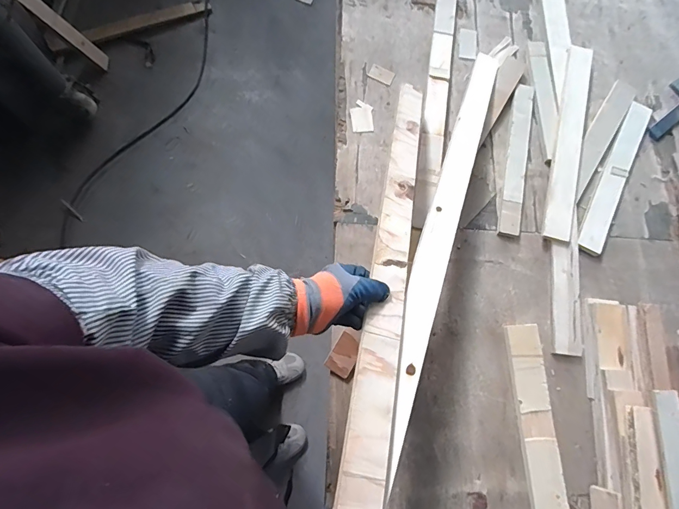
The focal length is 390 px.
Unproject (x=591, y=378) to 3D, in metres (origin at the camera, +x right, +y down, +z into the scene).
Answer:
(0.456, 0.225, 0.700)

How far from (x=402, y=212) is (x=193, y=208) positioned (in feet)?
3.370

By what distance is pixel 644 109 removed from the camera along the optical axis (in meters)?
0.853

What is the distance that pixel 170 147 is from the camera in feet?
4.701

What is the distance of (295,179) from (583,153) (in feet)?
2.938

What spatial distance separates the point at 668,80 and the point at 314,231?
100.8 centimetres

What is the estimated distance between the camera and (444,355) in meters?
0.702

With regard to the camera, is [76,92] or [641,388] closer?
[641,388]

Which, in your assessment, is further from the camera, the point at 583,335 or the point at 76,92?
the point at 76,92

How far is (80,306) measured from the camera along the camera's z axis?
10.65 inches

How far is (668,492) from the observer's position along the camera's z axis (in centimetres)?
55.7

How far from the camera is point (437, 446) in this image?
666 mm

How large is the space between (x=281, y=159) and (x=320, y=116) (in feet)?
0.712

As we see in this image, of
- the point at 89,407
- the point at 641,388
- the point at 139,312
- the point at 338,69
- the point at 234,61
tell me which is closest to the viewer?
the point at 89,407

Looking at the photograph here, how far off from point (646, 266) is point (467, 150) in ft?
1.478

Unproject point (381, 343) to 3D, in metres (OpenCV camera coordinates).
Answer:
(0.052, 0.111, 0.480)

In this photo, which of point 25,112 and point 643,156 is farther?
point 25,112

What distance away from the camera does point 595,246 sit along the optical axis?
758 millimetres

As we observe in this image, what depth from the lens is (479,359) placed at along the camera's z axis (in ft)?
2.306

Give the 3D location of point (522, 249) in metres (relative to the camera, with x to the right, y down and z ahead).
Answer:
(0.361, -0.009, 0.761)

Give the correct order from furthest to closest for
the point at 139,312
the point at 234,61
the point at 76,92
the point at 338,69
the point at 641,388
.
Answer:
the point at 234,61, the point at 76,92, the point at 338,69, the point at 641,388, the point at 139,312

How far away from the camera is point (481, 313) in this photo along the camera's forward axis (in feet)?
2.366

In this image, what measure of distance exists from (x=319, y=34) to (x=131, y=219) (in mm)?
1019
